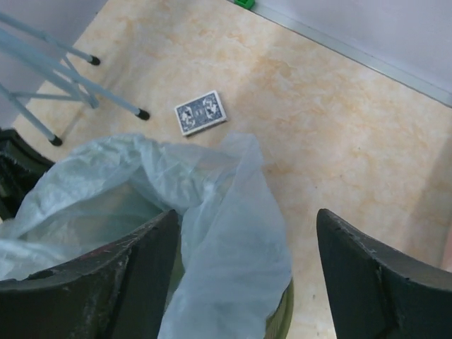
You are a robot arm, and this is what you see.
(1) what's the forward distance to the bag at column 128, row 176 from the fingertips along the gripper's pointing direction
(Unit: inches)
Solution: About 3.8 inches.
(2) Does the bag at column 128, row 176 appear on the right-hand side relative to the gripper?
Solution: No.
